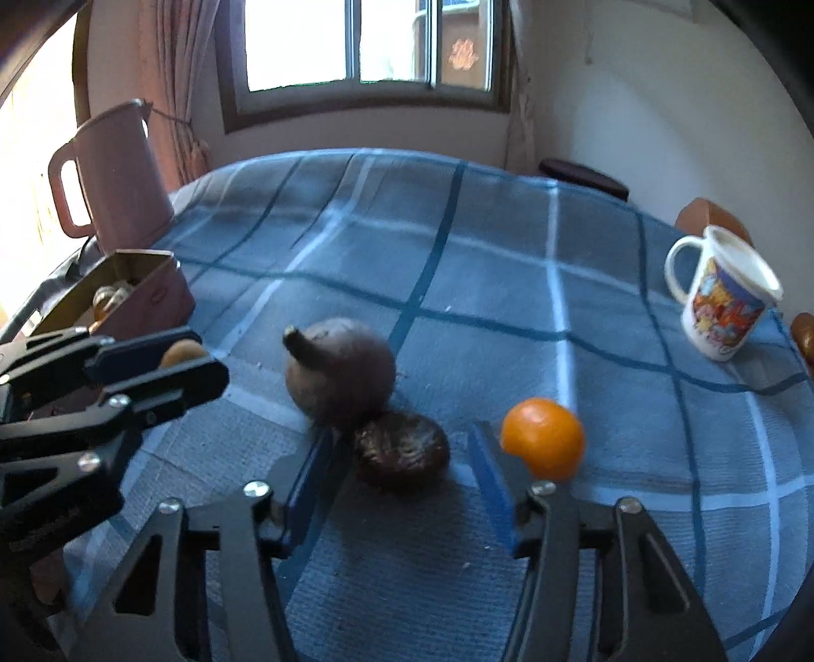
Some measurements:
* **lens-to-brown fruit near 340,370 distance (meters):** 0.12
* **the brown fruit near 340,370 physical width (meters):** 0.05
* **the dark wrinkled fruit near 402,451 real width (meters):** 0.04
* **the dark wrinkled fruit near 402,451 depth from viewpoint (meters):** 0.11
